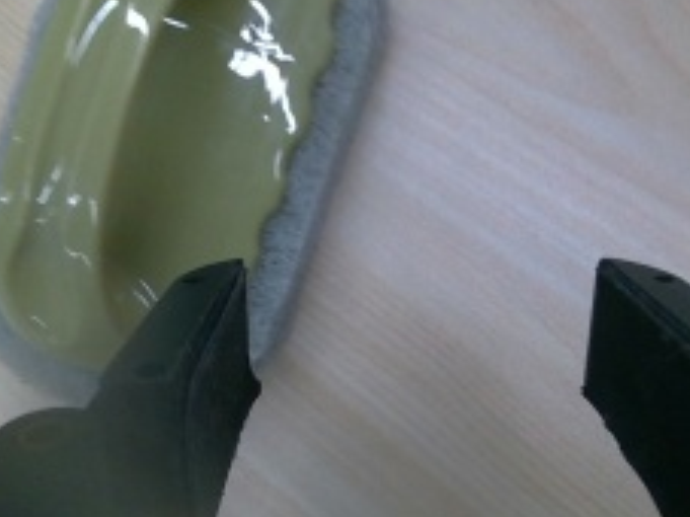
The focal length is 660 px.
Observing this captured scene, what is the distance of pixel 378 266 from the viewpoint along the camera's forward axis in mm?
170

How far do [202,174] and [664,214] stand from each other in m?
0.114

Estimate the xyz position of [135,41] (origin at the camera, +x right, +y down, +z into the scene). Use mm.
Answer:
(-42, -43, 133)

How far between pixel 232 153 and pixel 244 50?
24 millimetres

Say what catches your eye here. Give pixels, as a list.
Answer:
- scrubber [174, 132]

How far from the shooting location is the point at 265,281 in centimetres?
16.2

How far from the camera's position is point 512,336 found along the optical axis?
0.166 m

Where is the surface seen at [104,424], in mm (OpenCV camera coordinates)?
(-25, 17, 69)

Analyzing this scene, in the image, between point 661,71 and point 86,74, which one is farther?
point 661,71

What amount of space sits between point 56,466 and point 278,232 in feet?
0.336

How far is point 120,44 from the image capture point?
0.133 metres

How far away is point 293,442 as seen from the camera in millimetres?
169

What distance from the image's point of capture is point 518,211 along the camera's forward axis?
16.8cm

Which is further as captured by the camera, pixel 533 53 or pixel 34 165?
pixel 533 53

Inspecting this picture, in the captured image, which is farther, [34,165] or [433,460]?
[433,460]

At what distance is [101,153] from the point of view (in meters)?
0.134

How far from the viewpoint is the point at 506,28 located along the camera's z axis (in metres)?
0.171

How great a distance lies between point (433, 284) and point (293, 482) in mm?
62
